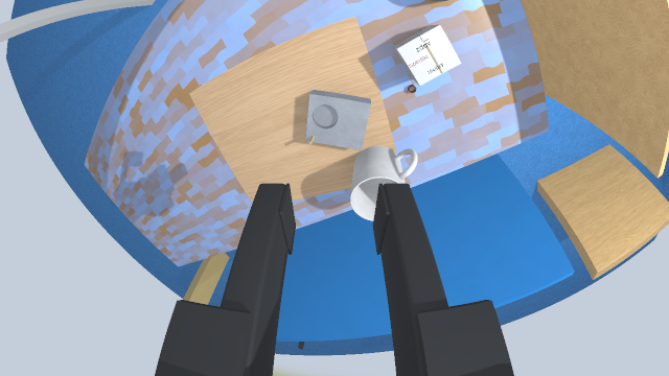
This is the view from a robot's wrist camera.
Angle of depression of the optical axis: 53 deg
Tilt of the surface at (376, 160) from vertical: 0 deg
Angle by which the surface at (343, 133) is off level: 0 deg
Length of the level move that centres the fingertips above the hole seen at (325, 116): 9 cm
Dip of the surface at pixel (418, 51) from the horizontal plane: 0 deg
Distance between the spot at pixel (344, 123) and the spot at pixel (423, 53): 17 cm
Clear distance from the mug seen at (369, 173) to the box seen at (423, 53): 11 cm
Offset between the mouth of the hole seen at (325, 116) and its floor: 1 cm
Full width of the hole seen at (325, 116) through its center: 4 cm
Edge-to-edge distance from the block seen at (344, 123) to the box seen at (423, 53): 8 cm
